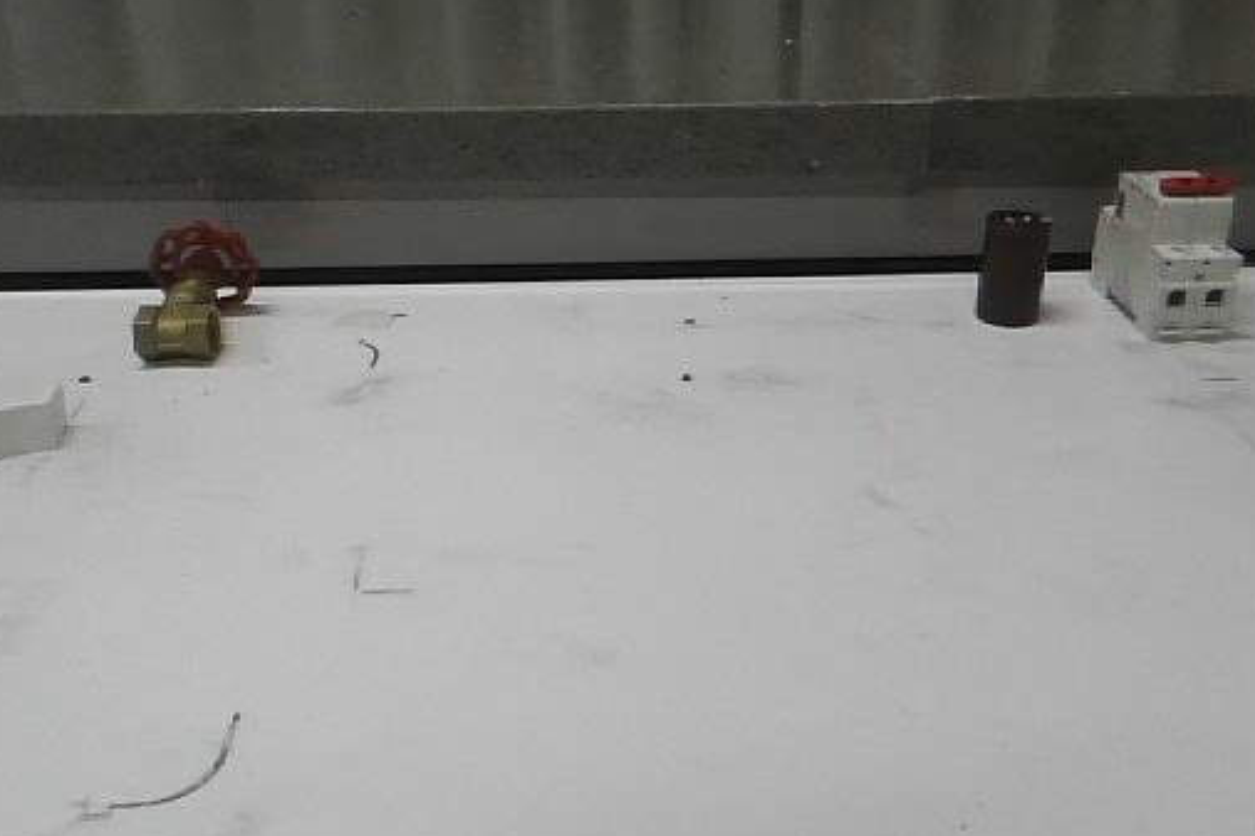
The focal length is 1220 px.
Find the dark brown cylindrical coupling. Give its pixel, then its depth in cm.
(1011, 270), 57.7 cm
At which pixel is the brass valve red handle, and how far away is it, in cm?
(196, 260), 60.0 cm
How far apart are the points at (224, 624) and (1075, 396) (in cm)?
36.1
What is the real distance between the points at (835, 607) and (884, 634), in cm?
1.9
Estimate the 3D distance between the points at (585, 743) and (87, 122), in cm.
45.2
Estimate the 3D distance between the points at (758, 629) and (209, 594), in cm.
18.1
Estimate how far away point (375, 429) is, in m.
0.51
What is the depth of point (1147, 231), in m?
0.57
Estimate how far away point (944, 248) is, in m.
0.66
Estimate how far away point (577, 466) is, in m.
0.48
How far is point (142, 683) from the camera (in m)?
0.36
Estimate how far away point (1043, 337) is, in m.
0.59
